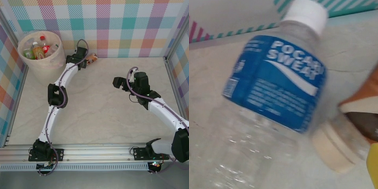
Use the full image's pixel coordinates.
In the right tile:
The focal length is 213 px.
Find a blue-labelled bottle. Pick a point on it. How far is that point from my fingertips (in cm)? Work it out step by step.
Where the fingertips would meet: at (261, 155), depth: about 9.3 cm
Blue-labelled bottle: at (273, 85), depth: about 12.3 cm
Forward = object depth - fingertip depth = 12.3 - 9.3 = 3.0 cm
Right of the fingertips: about 0.7 cm
Down from the fingertips: about -2.9 cm
Straight-line distance = sqrt(forward^2 + right^2 + down^2) = sqrt(3.0^2 + 0.7^2 + (-2.9)^2) = 4.2 cm
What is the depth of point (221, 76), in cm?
21.2
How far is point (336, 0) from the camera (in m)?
0.187
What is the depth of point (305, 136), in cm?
16.5
